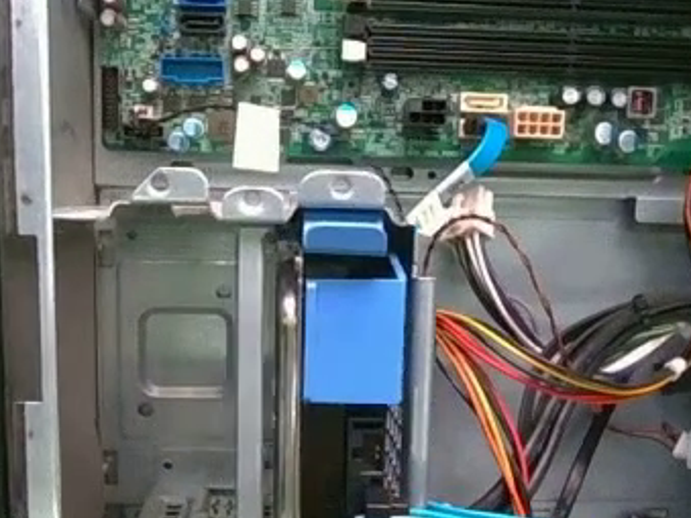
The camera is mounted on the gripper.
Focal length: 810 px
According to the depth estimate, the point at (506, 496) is 26 centimeters from the camera.
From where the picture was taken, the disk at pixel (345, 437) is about 17 centimeters away.
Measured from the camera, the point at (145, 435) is 32 centimeters away.
